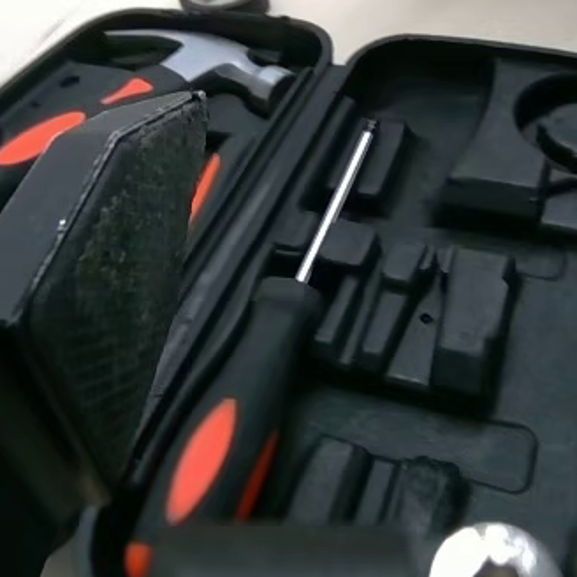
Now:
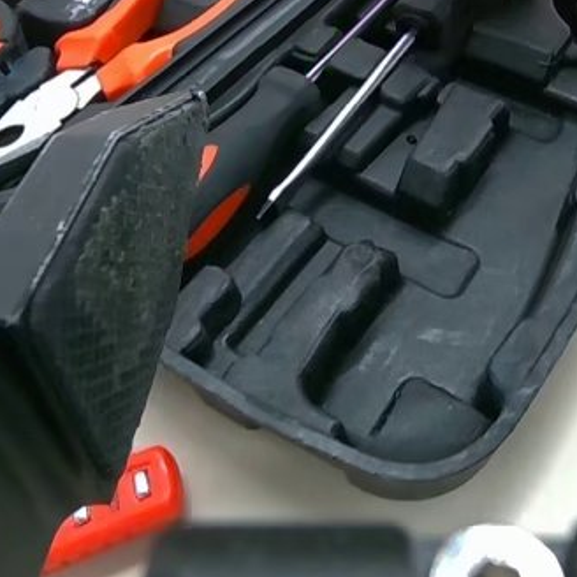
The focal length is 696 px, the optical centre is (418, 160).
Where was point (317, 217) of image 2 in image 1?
[352, 433]
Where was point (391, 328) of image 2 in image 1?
hidden
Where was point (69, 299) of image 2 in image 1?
on the gripper
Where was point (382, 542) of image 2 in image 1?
on the gripper
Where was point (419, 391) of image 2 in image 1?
out of view
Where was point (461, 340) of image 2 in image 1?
hidden
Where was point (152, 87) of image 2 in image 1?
hidden
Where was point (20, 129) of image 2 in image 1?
out of view
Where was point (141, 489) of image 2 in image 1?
out of view
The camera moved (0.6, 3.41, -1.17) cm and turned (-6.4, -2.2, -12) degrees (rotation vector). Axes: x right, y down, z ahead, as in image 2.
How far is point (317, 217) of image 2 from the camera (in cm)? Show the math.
In image 1: (352, 433)
Lens distortion: small
With the camera's turn undone = (352, 433) rotated by (6.4, 2.2, 12) degrees = (335, 330)
Parallax in y = 330 - 217 = 113 px
Pixels from centre = 330 - 160 = 170 px
Depth = (focal length * move down - pixels from centre * move ahead) / parallax = (696 * 3.41 - 170 * (-1.17)) / 113 = (2373.36 - (-198.9)) / 113 = 2572.26 / 113 = 22.8 cm
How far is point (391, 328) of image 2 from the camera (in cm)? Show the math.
In image 1: hidden, so can't triangulate
Estimated depth ≈ 20.1 cm
